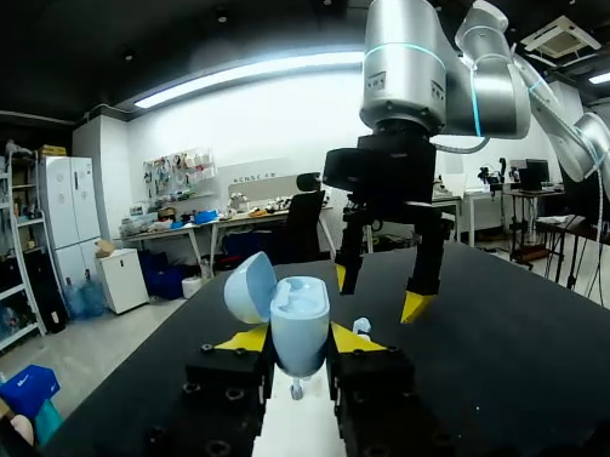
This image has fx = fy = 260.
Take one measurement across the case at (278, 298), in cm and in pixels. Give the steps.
Real size: about 5.2 cm
Endpoints: (245, 262), (324, 348)
Size in the image = sqrt((324 - 245)^2 + (348 - 262)^2) = 117 px
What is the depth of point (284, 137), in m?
3.005
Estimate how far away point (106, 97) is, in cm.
250.7
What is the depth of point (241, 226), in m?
2.849
